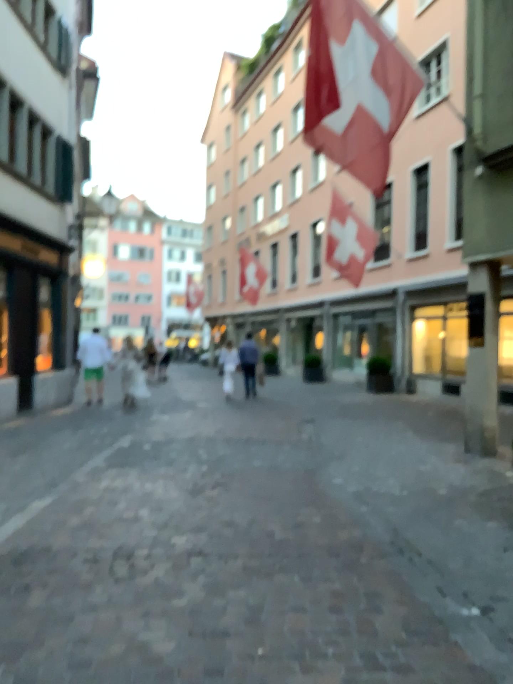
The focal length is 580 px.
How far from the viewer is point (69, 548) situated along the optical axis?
3684 mm

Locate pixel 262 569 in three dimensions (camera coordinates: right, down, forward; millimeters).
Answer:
(37, 1368, 3379)

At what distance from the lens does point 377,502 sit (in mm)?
4883

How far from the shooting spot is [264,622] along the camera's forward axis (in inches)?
107

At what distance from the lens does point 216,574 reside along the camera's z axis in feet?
10.8

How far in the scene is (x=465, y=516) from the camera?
15.0ft

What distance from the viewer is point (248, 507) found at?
4613 mm

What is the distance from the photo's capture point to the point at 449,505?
4840 millimetres

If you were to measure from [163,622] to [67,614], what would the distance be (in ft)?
1.59

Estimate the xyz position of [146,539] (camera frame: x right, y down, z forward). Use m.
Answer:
(-0.72, 1.35, 3.82)

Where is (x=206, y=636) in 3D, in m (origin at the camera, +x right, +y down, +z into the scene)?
(-0.22, 1.35, 2.59)

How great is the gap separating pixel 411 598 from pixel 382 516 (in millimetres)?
1454

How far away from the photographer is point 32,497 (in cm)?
473

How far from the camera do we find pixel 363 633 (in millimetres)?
2686
